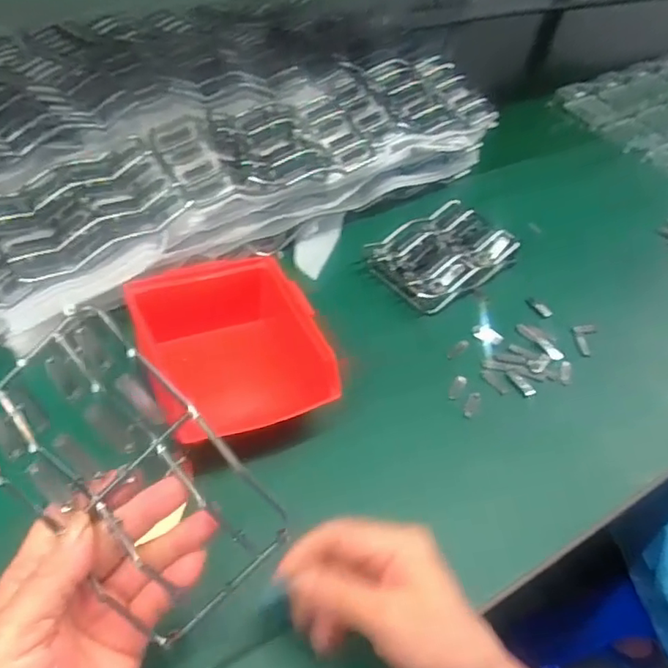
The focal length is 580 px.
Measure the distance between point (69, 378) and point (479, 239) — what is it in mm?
483

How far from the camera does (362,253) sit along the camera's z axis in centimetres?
59.5

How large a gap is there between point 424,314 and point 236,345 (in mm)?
218

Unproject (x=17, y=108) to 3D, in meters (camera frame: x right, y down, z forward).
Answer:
(-0.269, -0.186, 0.502)

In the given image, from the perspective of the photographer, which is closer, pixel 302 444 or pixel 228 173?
pixel 302 444

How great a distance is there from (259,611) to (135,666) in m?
0.114

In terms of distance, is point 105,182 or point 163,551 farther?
point 105,182

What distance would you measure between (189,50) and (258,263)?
0.899 feet

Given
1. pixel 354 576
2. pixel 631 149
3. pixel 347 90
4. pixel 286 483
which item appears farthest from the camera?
pixel 631 149

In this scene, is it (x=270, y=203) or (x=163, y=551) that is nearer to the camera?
(x=163, y=551)

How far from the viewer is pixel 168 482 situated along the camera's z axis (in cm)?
25.7

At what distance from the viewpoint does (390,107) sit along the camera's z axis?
2.136 feet

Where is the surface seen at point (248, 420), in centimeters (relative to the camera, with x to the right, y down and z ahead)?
(-6.1, 6.1, 39.0)

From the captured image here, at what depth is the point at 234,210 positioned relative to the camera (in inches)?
20.24

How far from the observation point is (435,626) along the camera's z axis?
27.5 cm

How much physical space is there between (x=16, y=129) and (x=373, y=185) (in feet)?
1.078

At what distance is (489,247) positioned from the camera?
0.631m

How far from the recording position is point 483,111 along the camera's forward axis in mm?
716

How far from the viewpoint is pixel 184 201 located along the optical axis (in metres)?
0.487

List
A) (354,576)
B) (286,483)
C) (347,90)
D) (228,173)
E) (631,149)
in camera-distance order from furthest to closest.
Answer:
(631,149)
(347,90)
(228,173)
(286,483)
(354,576)

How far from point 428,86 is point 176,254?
37.7 centimetres

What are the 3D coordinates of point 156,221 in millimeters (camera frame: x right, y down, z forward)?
(-146, -87, 476)

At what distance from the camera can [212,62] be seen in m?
0.591
